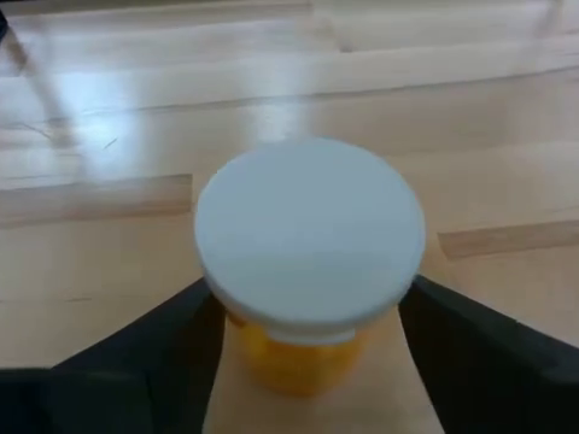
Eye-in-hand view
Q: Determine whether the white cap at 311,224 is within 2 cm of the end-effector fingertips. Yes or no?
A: No.
